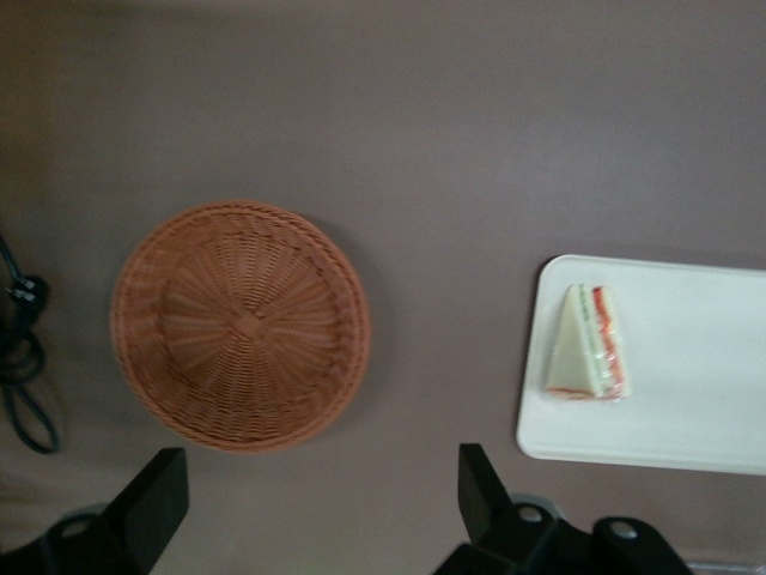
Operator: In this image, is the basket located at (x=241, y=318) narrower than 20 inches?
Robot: Yes.
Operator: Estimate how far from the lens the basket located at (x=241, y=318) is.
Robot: ~22.0 inches.
